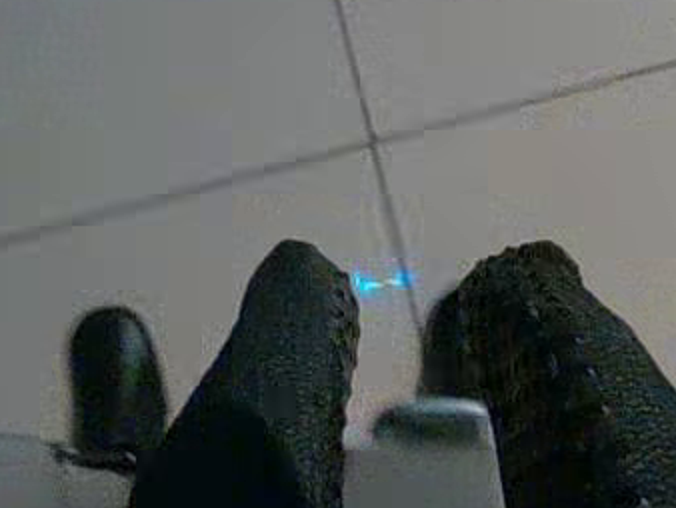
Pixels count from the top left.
sensor-to-surface at (401, 385) distance (centimeters): 60
closer one (the surface at (613, 159), the surface at (623, 505)): surface at (623, 505)
the surface at (553, 107) depth from viewpoint (centimeters): 59
depth at the surface at (33, 425) (centimeters): 66
the surface at (501, 41) range from camera (centimeters): 60
lens-to-surface at (321, 213) distance (centimeters): 62
